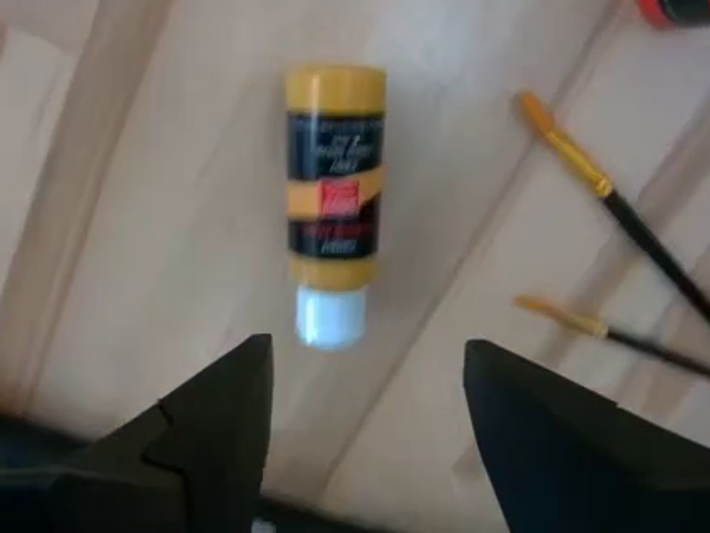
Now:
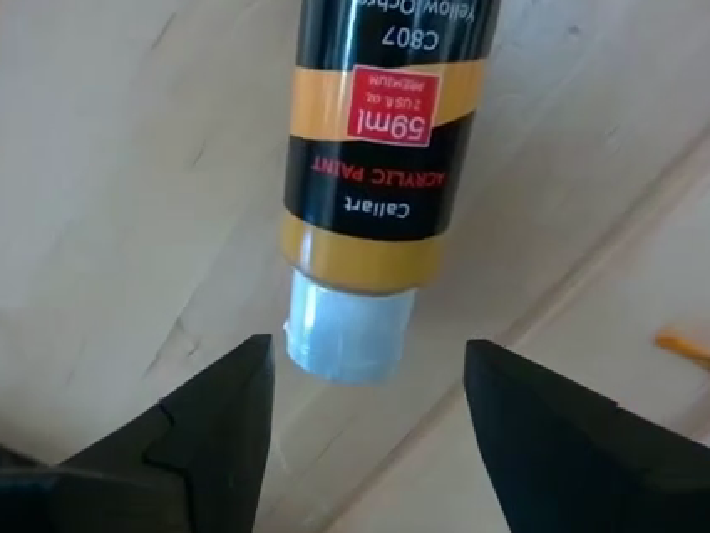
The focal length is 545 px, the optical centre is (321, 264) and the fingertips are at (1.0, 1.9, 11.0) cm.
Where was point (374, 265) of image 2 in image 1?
[343, 275]
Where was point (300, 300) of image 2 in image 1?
[303, 301]
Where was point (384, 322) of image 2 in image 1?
[353, 307]
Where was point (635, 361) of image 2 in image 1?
[506, 317]
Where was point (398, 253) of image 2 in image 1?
[354, 267]
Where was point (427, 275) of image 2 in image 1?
[373, 276]
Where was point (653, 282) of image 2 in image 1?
[504, 267]
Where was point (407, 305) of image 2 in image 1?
[364, 294]
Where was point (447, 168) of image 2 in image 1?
[372, 221]
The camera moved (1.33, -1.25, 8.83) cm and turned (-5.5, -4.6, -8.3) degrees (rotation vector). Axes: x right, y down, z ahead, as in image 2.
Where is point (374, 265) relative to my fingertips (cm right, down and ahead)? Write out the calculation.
Same point in image 1: (343, 275)
Lens distortion: small
Without the rotation = (343, 275) rotated by (5.5, 4.6, 8.3) degrees = (389, 229)
Parallax in y = 229 − 265 = -36 px
Pixels from centre = 229 − 264 = -35 px
Depth = (focal length × move down − pixels from centre × move ahead) / parallax = (545 × (-1.25) − (-35) × 8.83) / (-36) = (-681.25 − (-309.05)) / (-36) = -372.2 / (-36) = 10.3 cm
Right of the camera = (x − centre x) × depth / focal length = (374 − 321) × 10.3 / 545 = 1.0 cm
Down from the camera = (y − centre y) × depth / focal length = (265 − 264) × 10.3 / 545 = 0.0 cm
From the fingertips = (right, down, depth) − fingertips = (1.0, 0.0, 10.3) − (1.0, 1.9, 11.0) = (0.0, -1.9, -0.7) cm
Between the fingers? no
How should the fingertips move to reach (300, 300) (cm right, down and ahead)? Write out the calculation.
Same point in image 1: (303, 301)
Lens distortion: small
Without the rotation = (303, 301) rotated by (5.5, 4.6, 8.3) degrees = (345, 249)
Parallax in y = 249 − 300 = -51 px
Pixels from centre = 249 − 264 = -15 px
Depth = (focal length × move down − pixels from centre × move ahead) / parallax = (545 × (-1.25) − (-15) × 8.83) / (-51) = (-681.25 − (-132.45)) / (-51) = -548.8 / (-51) = 10.8 cm
Right of the camera = (x − centre x) × depth / focal length = (300 − 321) × 10.8 / 545 = -0.4 cm
Down from the camera = (y − centre y) × depth / focal length = (300 − 264) × 10.8 / 545 = 0.7 cm
From the fingertips = (right, down, depth) − fingertips = (-0.4, 0.7, 10.8) − (1.0, 1.9, 11.0) = (-1.4, -1.2, -0.2) cm
Between the fingers? maybe
